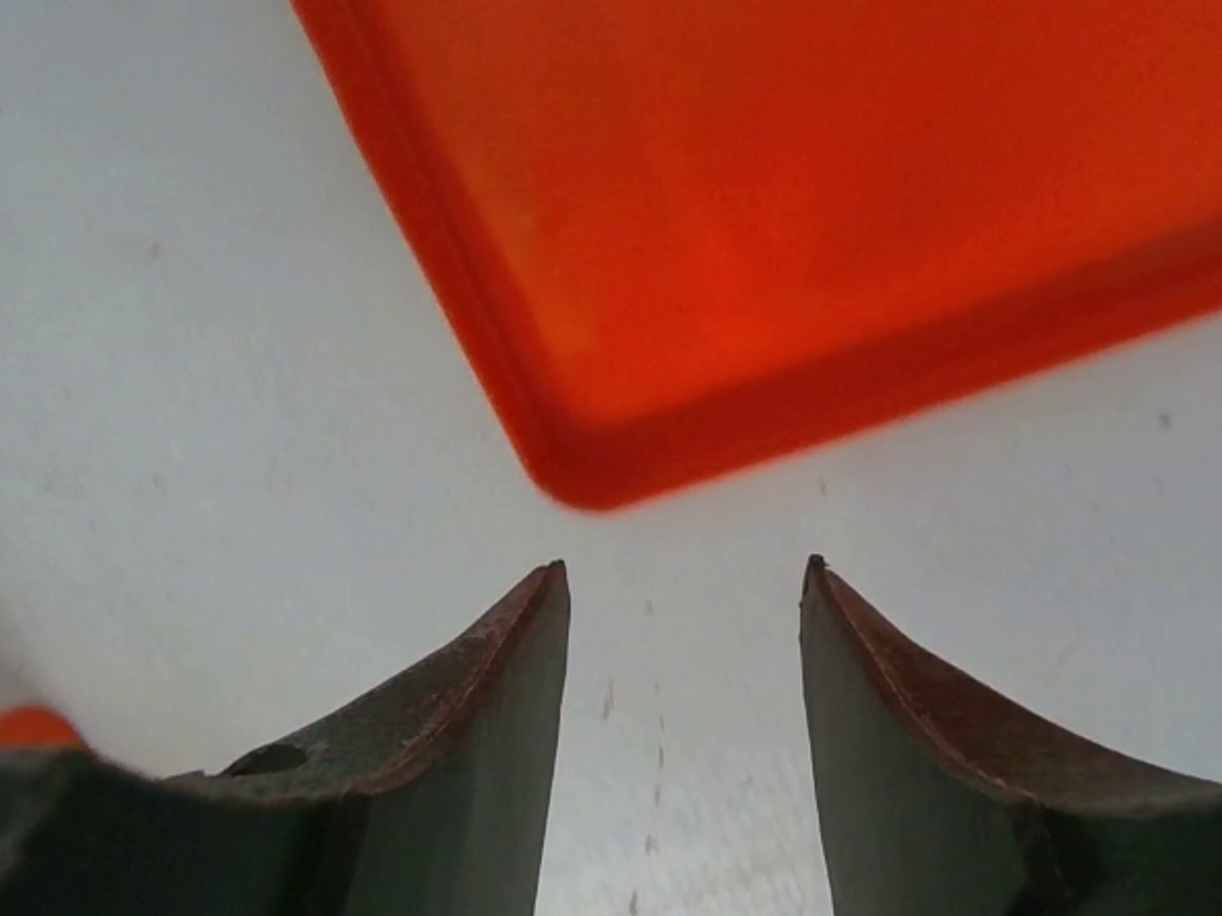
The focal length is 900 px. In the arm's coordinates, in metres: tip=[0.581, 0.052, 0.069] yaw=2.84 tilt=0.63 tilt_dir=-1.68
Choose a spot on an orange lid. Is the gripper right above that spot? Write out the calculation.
Orange lid: pixel (964, 195)
Spot straight below the gripper: (713, 498)
Offset right in the image: about 0.049 m
Offset up in the image: about 0.064 m
Image right, in the arm's axes = (cos(yaw), sin(yaw)) = (cos(2.84), sin(2.84)) = (-0.955, 0.297)
Image up, in the arm's axes = (-sin(yaw), cos(yaw)) = (-0.297, -0.955)
Move = offset right * image right + offset up * image up = 0.049 * (-0.955, 0.297) + 0.064 * (-0.297, -0.955) = (-0.066, -0.047) m
Target = tip + move = (0.581, 0.052) + (-0.066, -0.047) = (0.515, 0.005) m
Length of the move = sqrt((-0.066)^2 + (-0.047)^2) = 0.081 m
Lined up (within 0.02 m)? 0.081 >= 0.02, so no
